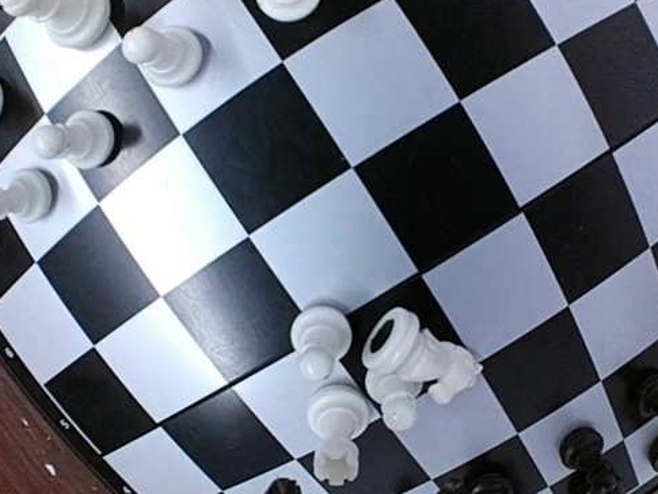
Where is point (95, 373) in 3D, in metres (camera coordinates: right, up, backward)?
(-0.075, -0.040, -0.131)

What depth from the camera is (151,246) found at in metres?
0.119

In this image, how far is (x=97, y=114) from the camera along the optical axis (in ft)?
0.353

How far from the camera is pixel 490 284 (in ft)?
0.385

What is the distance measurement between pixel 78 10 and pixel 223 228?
7.0 cm

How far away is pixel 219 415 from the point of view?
0.431ft

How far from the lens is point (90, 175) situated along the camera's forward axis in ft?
0.378

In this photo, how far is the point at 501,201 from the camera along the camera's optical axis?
0.367ft

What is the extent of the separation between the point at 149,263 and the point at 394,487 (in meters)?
0.103

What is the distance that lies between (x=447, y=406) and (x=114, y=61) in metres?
0.134

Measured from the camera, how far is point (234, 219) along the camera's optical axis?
0.382 feet

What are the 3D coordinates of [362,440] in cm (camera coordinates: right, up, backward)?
(1.0, -5.8, -13.1)

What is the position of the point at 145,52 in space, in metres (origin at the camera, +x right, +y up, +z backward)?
(-0.039, 0.041, -0.086)

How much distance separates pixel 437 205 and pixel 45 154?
0.096 metres

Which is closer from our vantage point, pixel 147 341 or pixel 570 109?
pixel 570 109

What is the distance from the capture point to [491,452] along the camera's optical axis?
131 mm

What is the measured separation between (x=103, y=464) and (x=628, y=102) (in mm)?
206

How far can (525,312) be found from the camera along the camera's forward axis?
4.67 inches

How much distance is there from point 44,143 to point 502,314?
12.4 centimetres

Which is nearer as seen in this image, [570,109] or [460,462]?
[570,109]

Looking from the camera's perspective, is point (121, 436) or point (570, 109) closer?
point (570, 109)
